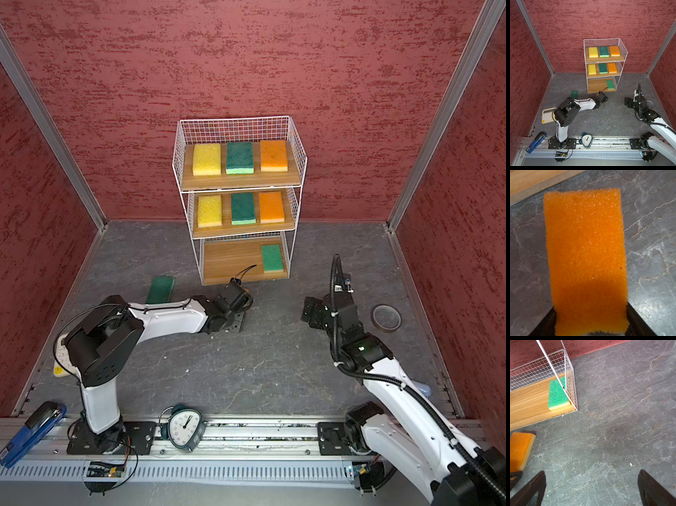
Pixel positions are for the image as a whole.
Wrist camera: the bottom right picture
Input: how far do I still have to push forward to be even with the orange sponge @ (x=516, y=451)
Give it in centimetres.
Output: 15.5
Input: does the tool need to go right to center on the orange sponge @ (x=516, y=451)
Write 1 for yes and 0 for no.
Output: 0
